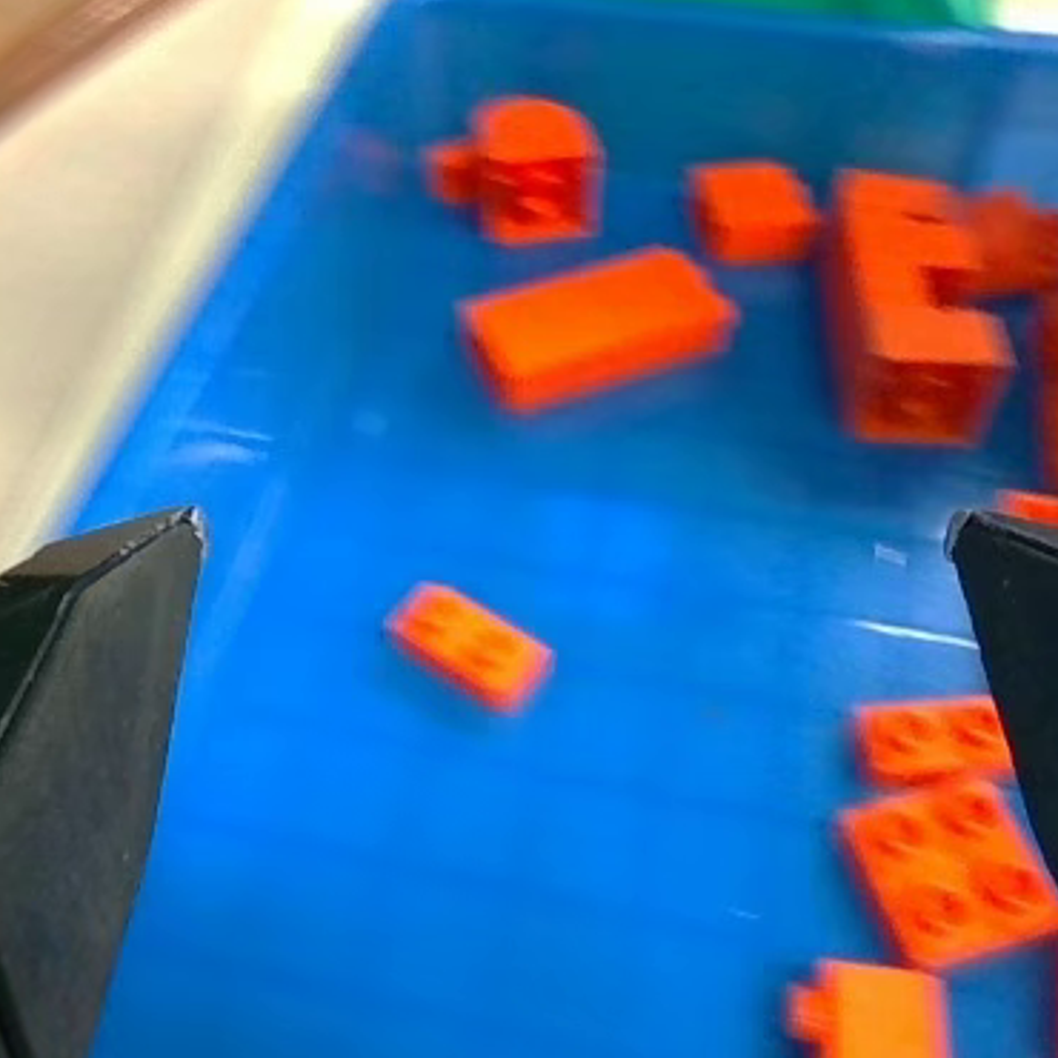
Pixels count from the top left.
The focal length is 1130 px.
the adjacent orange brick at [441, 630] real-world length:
3.5 cm
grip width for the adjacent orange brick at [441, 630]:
1.7 cm
